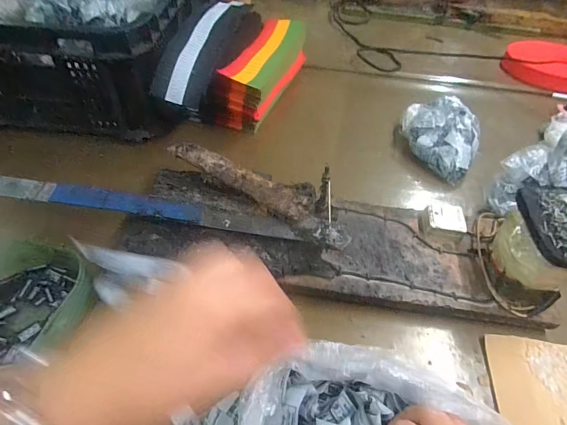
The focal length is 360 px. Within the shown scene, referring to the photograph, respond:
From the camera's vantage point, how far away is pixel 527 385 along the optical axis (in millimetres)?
369

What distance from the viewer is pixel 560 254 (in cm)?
34.1

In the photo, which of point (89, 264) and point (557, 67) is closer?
point (89, 264)

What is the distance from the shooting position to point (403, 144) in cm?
66.8

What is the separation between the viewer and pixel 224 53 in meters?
0.66

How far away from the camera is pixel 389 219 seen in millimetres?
488

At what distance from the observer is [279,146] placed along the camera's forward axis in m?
0.65

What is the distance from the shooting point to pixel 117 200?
450 mm

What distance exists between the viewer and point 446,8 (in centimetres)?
111.6

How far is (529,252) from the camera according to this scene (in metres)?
0.38

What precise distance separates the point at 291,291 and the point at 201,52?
43.9 cm

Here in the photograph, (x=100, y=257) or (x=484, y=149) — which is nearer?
(x=100, y=257)

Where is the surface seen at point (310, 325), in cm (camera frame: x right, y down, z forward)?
(3.1, 12.9, 40.4)

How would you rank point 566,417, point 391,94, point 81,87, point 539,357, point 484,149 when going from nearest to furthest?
1. point 566,417
2. point 539,357
3. point 81,87
4. point 484,149
5. point 391,94

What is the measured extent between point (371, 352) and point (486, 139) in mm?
584

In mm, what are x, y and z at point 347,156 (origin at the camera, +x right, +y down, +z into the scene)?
(116, -102, 646)

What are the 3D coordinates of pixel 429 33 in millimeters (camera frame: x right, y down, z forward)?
(440, -541, 1073)

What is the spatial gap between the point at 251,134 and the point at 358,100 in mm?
273

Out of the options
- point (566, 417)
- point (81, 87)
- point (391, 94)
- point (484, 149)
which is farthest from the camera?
point (391, 94)

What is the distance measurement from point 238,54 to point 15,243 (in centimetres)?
48.5

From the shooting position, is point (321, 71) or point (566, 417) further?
point (321, 71)

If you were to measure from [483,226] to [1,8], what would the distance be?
0.83 m

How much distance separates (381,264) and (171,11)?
563mm
